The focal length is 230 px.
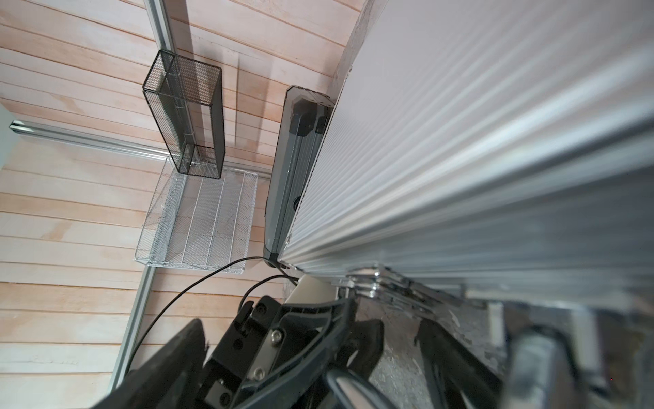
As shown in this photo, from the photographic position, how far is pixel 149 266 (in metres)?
0.680

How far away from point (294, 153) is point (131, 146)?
782 millimetres

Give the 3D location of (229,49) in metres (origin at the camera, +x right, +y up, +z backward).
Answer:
(-0.196, 0.328, -0.526)

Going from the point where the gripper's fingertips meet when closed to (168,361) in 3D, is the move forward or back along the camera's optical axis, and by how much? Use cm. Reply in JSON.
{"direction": "back", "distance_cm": 2.3}

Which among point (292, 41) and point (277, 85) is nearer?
point (292, 41)

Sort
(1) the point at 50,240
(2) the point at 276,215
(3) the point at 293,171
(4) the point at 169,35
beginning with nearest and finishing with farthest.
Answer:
1. (3) the point at 293,171
2. (2) the point at 276,215
3. (4) the point at 169,35
4. (1) the point at 50,240

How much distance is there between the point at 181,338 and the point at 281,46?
573 millimetres

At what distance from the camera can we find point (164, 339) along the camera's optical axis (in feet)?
2.294

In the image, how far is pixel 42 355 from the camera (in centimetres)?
61.1

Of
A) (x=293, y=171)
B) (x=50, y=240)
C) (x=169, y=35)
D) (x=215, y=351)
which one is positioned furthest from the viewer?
(x=50, y=240)

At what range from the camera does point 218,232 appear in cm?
75.6

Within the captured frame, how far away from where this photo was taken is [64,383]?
1.985 feet

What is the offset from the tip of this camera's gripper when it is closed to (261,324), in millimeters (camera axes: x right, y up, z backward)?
(-37, -27, -61)

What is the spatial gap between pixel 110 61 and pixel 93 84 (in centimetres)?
11.5

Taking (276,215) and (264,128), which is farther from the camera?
(264,128)

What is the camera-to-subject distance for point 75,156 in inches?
31.05

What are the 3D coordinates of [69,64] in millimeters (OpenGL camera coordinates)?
(-618, 324, -575)

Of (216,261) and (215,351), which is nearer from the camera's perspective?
(215,351)

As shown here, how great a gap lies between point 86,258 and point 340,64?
2.973 ft

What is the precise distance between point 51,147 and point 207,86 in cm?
70.7

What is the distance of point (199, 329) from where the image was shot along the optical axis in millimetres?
90

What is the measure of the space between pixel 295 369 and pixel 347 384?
3.0cm

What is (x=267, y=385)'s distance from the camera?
112 mm

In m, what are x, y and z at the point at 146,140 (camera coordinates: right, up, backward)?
(-0.598, 0.205, -0.816)

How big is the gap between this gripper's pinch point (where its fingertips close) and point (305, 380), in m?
0.028

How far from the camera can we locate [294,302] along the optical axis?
15.8cm

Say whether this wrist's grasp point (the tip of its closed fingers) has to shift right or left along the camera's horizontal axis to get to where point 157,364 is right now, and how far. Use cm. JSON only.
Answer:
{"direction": "left", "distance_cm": 4.9}
